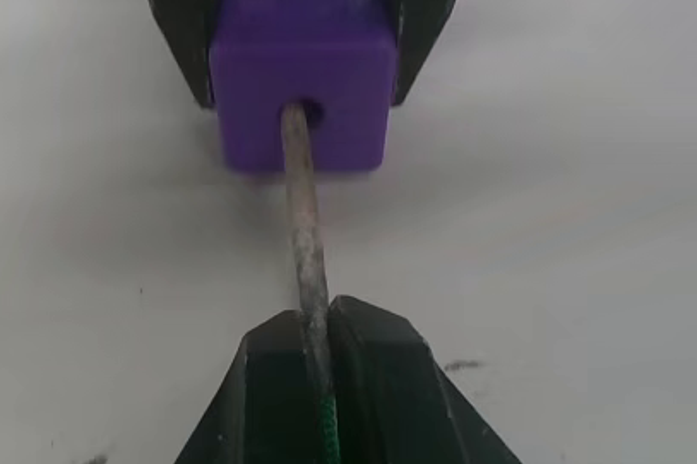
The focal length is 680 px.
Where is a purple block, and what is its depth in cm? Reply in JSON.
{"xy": [302, 31], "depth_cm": 10.7}
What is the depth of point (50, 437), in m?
0.109
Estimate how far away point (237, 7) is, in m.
0.110
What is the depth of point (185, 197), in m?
0.128
